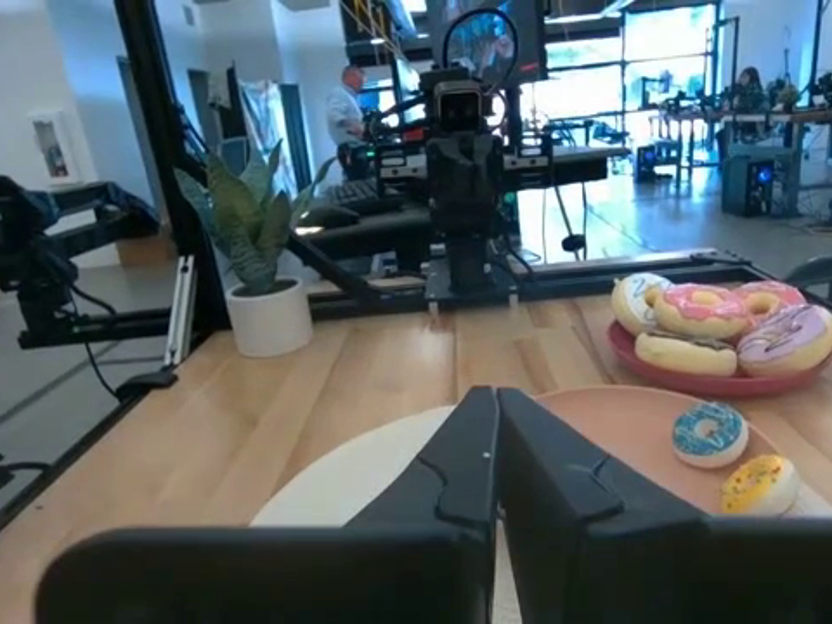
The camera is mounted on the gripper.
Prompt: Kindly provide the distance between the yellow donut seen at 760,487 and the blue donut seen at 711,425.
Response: approx. 7.8 cm

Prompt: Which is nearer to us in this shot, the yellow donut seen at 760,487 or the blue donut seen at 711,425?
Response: the yellow donut

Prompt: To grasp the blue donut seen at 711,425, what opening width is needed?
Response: approx. 4.3 cm

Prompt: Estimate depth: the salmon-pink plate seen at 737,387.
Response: approx. 45.2 cm

